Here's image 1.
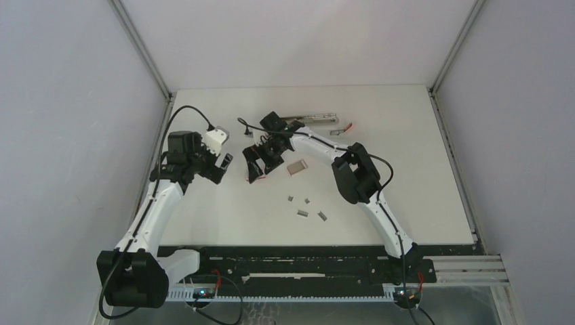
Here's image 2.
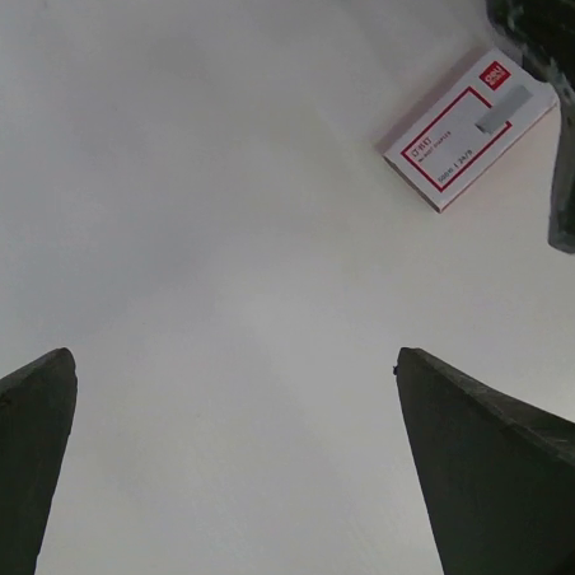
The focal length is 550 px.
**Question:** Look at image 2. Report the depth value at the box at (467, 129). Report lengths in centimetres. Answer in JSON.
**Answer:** {"value_cm": 25.3}

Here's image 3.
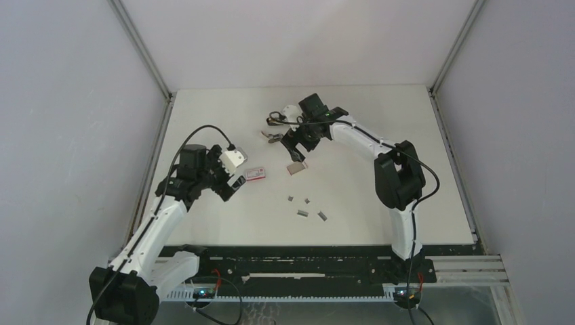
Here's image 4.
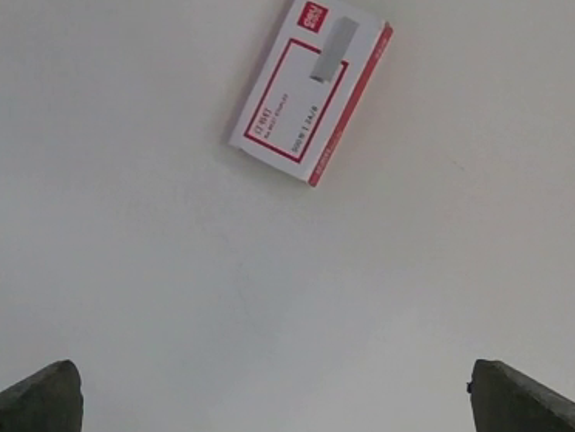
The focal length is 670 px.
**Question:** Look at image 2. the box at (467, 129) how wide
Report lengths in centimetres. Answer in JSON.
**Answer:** {"value_cm": 3.9}

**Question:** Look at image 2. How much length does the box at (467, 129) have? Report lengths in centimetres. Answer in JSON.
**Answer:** {"value_cm": 7.0}

